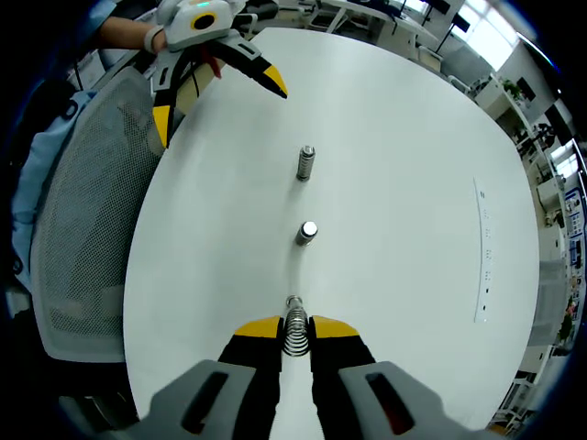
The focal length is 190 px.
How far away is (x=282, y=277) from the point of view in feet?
0.687

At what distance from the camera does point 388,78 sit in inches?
12.55

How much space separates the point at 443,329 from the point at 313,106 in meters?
0.416

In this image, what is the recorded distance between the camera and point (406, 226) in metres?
0.234

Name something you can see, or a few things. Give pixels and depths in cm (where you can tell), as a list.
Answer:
- grey mesh chair (72, 239)
- spring (294, 330): 10.3 cm

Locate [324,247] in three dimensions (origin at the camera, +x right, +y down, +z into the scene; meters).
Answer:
(0.031, 0.025, 0.220)

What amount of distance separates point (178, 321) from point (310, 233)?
198mm

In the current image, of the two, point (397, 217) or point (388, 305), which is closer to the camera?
point (388, 305)

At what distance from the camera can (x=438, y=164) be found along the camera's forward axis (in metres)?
0.267

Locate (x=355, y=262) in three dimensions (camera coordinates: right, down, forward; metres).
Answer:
(0.069, 0.044, 0.219)

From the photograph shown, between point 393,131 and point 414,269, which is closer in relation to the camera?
point 414,269

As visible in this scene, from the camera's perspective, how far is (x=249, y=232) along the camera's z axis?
0.716ft

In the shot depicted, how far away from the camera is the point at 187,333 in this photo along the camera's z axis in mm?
184

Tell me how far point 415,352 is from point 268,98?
1.506ft

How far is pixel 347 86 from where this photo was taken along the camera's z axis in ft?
0.959

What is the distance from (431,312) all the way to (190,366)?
13.45 inches

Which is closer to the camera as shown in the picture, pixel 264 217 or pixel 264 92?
pixel 264 217

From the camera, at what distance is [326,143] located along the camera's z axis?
0.254 metres
